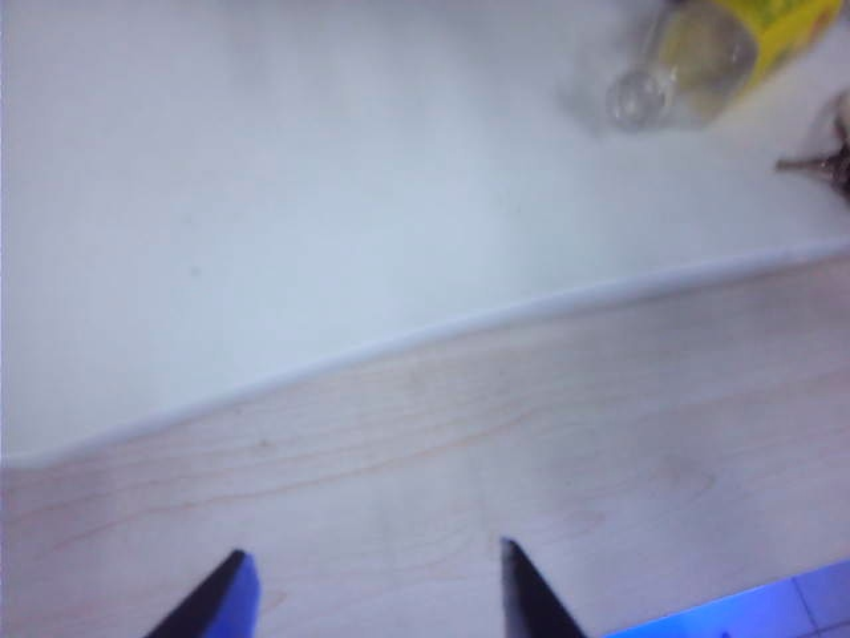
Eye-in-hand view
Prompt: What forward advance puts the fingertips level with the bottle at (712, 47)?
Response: Around 29.0 centimeters forward.

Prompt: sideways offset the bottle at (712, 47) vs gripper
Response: 15.4 centimeters right to line up with the bottle at (712, 47).

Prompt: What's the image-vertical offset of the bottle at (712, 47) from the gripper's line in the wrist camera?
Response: Nudge it 5.0 centimeters up.

